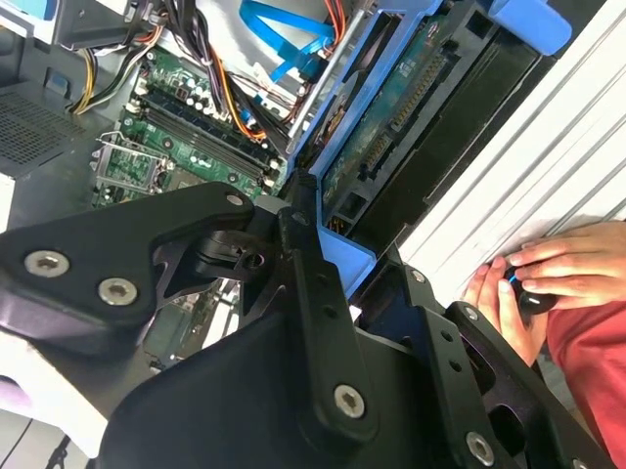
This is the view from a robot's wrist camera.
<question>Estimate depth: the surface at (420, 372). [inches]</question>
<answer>The surface at (420, 372) sits about 3.3 inches away.</answer>
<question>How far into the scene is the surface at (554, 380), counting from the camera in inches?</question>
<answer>Depth: 32.8 inches.</answer>
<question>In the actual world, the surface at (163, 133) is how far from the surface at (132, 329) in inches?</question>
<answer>Approximately 14.8 inches.</answer>
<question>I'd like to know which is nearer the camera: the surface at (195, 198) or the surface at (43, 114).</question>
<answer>The surface at (195, 198), it seems.</answer>
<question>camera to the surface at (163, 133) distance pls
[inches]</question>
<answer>Approximately 15.6 inches.</answer>
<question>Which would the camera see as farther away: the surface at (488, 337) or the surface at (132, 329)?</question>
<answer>It's the surface at (488, 337).</answer>
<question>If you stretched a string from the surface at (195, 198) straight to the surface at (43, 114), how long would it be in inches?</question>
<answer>They're about 13.7 inches apart.</answer>
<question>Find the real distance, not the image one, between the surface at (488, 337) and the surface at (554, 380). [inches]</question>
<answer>Just about 36.1 inches.</answer>
